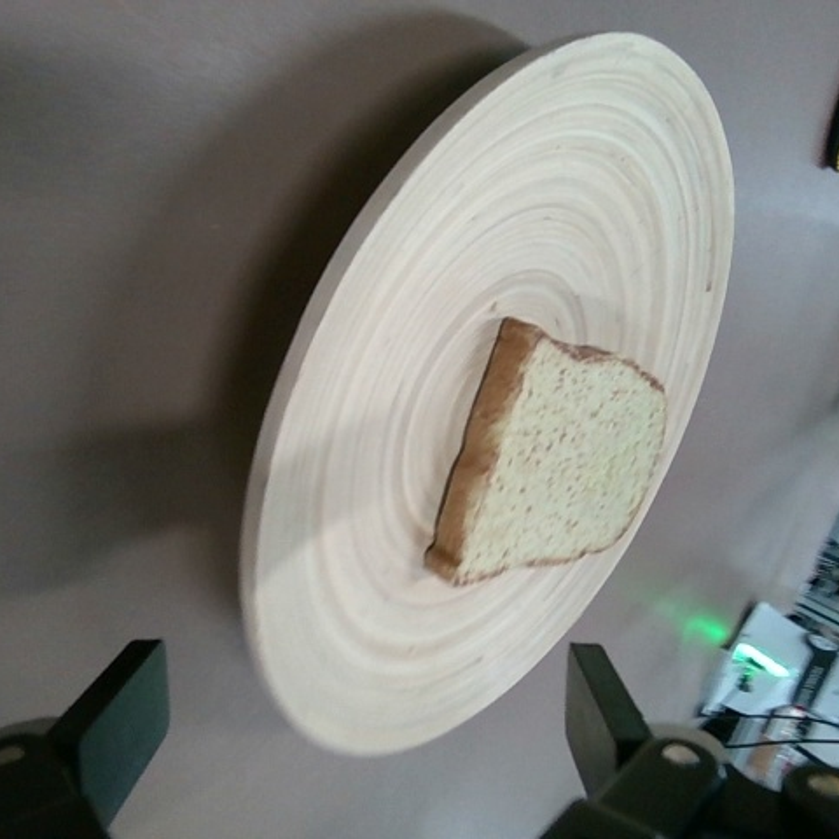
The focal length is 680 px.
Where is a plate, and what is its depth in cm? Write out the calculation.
Pixel: (422, 402)
Opposite edges: (324, 747), (646, 39)
Size in the image = √((646 - 324)² + (747 - 39)²) = 778 px
Actual size ≈ 28.0 cm
Distance from the camera = focal length × actual size / size in the image = 680 × 28.0 / 778 = 24.5 cm
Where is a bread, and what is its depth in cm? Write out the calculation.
Pixel: (563, 457)
Opposite edges: (520, 567), (595, 349)
Size in the image = √((595 - 520)² + (567 - 349)²) = 231 px
Actual size ≈ 11.2 cm
Distance from the camera = focal length × actual size / size in the image = 680 × 11.2 / 231 = 33.0 cm
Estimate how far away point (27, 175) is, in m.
0.152
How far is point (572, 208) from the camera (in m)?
0.277
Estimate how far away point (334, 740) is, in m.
0.263
